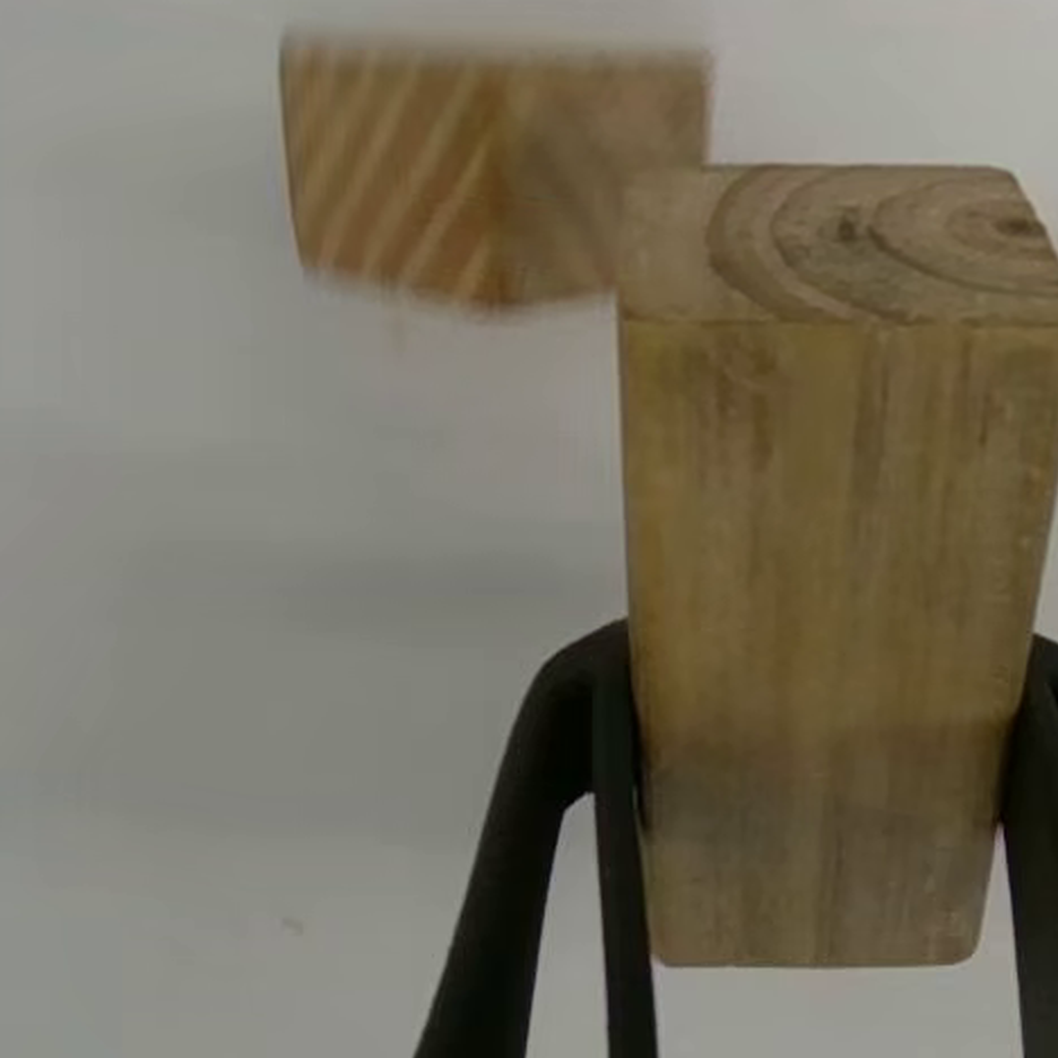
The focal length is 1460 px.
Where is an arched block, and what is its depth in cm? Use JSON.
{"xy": [844, 564], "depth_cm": 10.4}
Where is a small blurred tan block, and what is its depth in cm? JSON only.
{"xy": [453, 166], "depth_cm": 15.3}
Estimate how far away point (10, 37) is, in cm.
15.8
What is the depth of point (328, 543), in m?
0.189
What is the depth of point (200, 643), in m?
0.194
